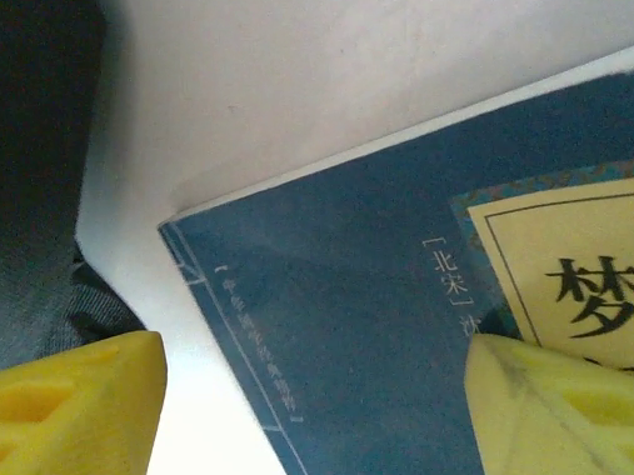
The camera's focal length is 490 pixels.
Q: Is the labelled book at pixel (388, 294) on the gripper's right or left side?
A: right
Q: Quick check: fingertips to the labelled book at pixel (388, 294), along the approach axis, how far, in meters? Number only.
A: 0.012
